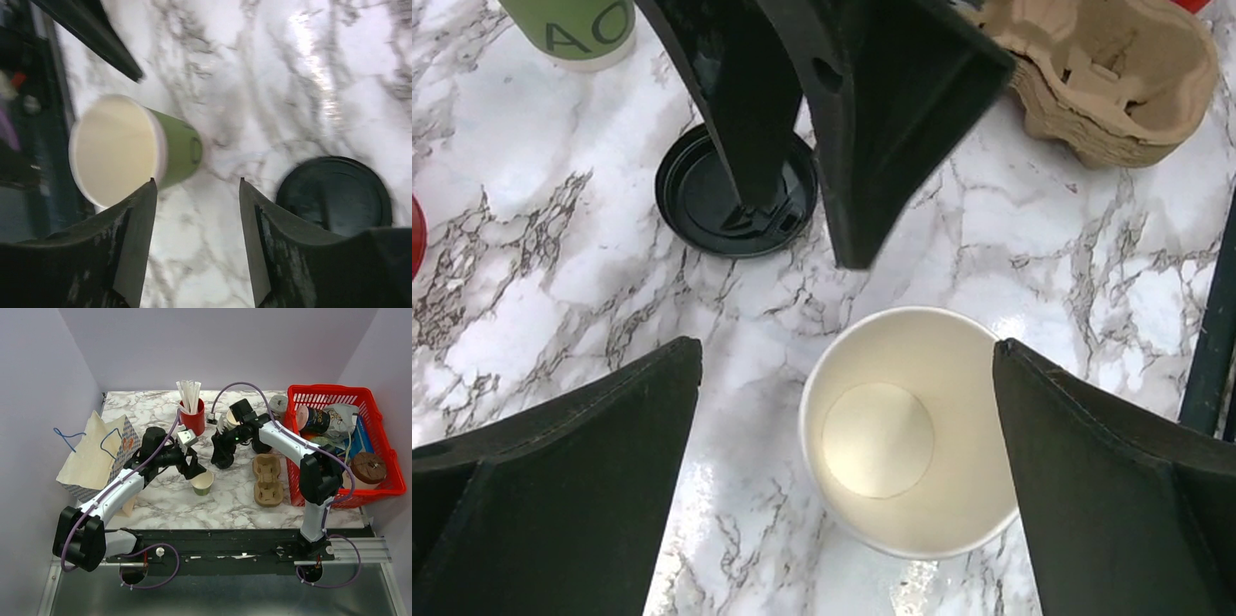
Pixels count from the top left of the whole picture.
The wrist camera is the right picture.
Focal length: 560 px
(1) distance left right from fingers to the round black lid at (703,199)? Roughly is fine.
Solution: Left: 9 centimeters
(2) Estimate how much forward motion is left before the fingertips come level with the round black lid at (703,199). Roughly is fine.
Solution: Approximately 16 centimeters
